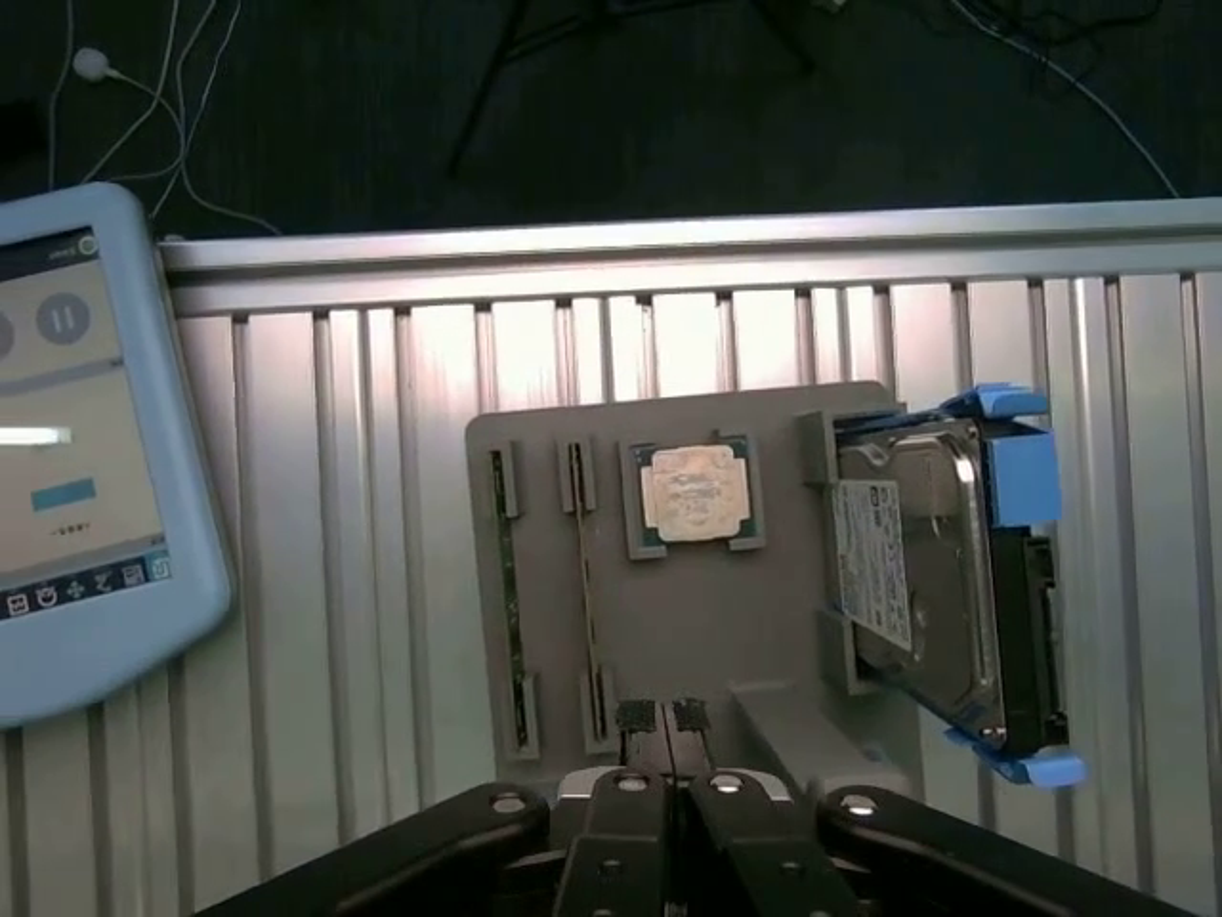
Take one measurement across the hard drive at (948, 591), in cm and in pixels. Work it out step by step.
Physical span ≈ 10.5 cm
Opposite edges: (942, 406), (953, 727)
Span in the image = √((953 - 942)² + (727 - 406)²) = 321 px
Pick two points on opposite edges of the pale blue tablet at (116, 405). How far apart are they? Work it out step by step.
Physical span ≈ 22.3 cm
Opposite edges: (116, 188), (116, 686)
Span in the image = 686 - 188 = 498 px
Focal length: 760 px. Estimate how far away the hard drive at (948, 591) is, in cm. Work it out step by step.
Distance from the camera = focal length × physical span / span in the image = 760 × 10.5 / 321 = 24.9 cm
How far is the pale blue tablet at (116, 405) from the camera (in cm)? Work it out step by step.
Distance from the camera = focal length × physical span / span in the image = 760 × 22.3 / 498 = 34.0 cm
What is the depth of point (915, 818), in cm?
9.5
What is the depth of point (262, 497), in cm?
36.5
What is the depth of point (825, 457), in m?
0.328
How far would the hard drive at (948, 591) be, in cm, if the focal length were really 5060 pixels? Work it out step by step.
Distance from the camera = focal length × physical span / span in the image = 5060 × 10.5 / 321 = 165.5 cm
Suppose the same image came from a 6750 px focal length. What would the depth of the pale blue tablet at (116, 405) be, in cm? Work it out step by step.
Distance from the camera = focal length × physical span / span in the image = 6750 × 22.3 / 498 = 302.3 cm
